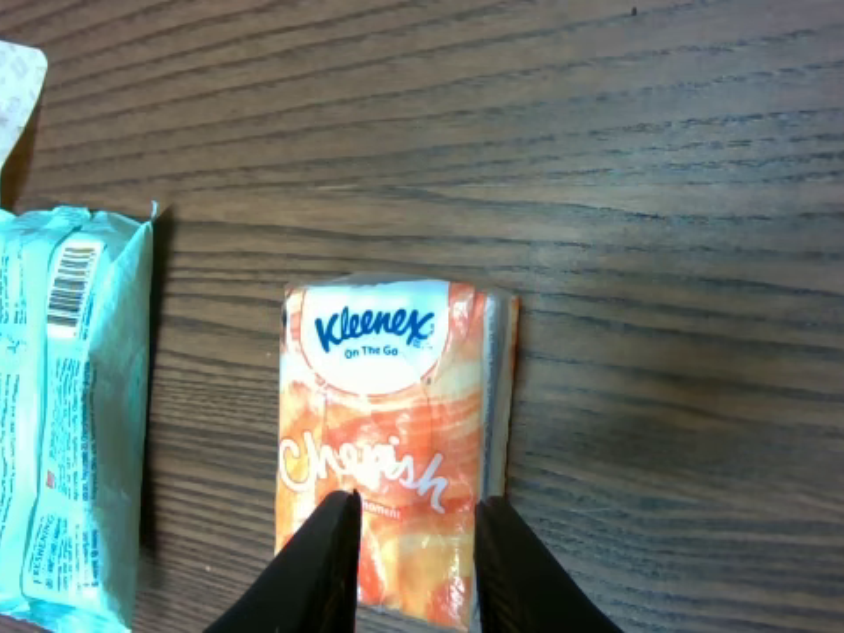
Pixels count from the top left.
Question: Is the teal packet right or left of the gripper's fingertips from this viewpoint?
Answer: left

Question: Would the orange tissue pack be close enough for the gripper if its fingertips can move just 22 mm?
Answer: nope

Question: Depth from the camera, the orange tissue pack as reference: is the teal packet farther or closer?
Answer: farther

